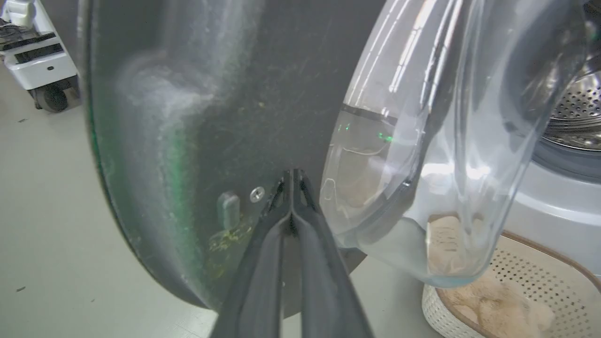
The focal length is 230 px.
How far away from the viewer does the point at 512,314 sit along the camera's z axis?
386 mm

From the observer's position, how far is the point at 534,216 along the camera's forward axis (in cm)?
42.0

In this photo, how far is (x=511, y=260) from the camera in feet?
1.564

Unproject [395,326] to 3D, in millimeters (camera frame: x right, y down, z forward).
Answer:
(212, 352, 484)

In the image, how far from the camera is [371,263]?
0.593 meters

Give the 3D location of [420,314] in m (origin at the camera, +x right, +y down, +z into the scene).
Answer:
(0.273, 0.335, 0.496)

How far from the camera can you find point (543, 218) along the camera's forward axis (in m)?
0.412

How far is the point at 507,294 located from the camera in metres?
0.392

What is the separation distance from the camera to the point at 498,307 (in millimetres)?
398

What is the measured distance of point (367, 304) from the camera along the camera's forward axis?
523 mm

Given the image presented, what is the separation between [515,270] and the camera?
47.9 cm
